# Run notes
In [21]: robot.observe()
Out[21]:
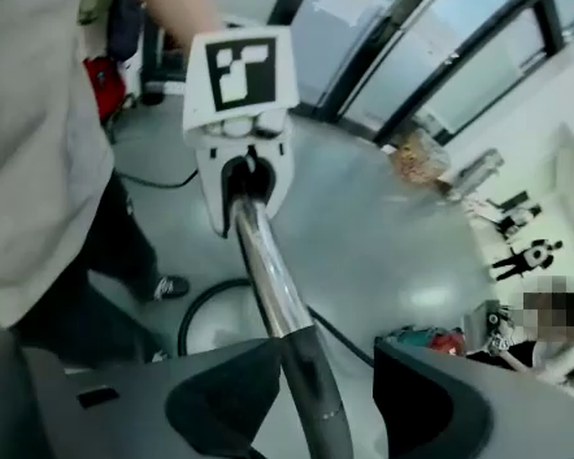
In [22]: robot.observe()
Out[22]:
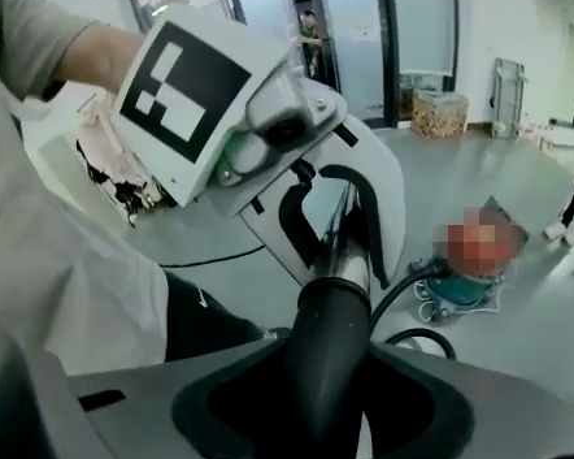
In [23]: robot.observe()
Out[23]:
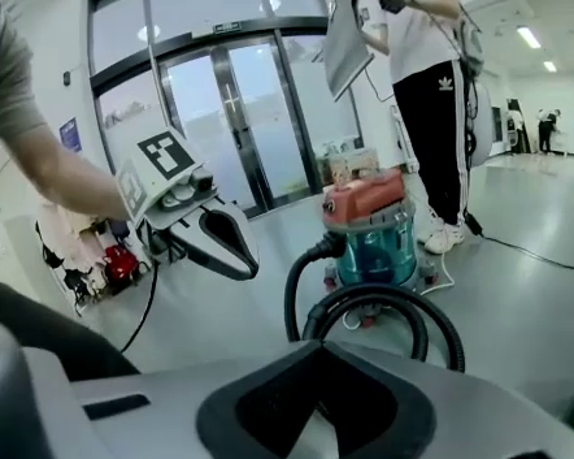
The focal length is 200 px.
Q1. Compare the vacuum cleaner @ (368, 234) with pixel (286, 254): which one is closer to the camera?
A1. The vacuum cleaner @ (368, 234) is closest.

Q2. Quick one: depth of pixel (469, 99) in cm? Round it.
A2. Pixel (469, 99) sits about 49 cm away.

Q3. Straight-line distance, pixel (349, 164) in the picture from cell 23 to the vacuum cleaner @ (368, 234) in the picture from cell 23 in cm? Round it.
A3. 223 cm or so.

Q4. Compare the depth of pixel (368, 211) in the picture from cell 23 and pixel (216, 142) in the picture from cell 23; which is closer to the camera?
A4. Pixel (368, 211) in the picture from cell 23 is in front.

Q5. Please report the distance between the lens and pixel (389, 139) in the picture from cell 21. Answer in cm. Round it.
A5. 216 cm.

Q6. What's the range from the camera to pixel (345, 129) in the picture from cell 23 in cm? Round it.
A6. Depth: 291 cm.

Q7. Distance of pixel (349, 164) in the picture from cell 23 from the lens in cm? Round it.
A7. Approximately 249 cm.

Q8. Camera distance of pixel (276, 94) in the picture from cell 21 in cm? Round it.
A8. 16 cm.

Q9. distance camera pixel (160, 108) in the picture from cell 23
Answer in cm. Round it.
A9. Pixel (160, 108) in the picture from cell 23 sits about 225 cm away.

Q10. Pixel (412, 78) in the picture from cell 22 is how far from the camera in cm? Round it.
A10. That's 192 cm.

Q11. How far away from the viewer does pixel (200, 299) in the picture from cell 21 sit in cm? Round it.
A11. Roughly 92 cm.

